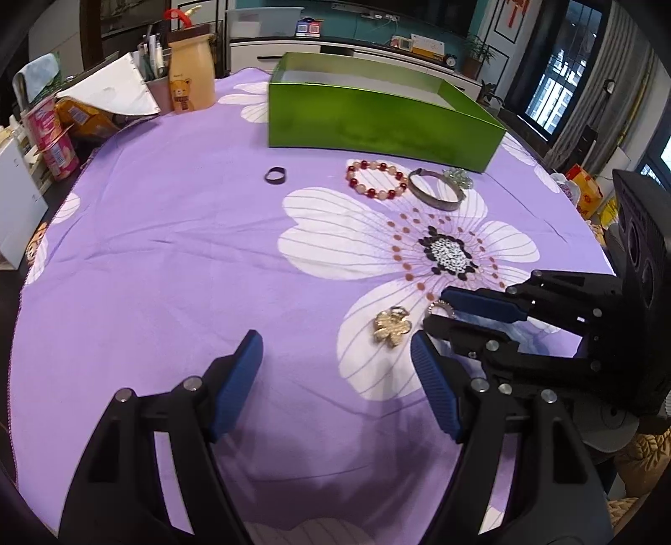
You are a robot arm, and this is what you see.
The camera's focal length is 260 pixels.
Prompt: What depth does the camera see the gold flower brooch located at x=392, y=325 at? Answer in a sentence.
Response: The gold flower brooch located at x=392, y=325 is at a depth of 5.7 inches.

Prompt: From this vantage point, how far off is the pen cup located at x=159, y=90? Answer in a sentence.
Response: Looking through the camera, the pen cup located at x=159, y=90 is about 9.9 inches away.

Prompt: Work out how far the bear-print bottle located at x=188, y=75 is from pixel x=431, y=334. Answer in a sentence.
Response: The estimated distance from pixel x=431, y=334 to the bear-print bottle located at x=188, y=75 is 16.5 inches.

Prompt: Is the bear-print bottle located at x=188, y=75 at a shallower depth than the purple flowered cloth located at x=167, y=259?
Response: Nope

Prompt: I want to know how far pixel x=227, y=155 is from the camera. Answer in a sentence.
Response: The camera is separated from pixel x=227, y=155 by 9.1 inches.

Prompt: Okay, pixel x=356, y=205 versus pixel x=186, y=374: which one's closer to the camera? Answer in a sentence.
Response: Out of pixel x=356, y=205 and pixel x=186, y=374, closest to the camera is pixel x=186, y=374.

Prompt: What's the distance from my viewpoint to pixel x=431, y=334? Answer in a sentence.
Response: The camera sees pixel x=431, y=334 at a depth of 6.0 inches.

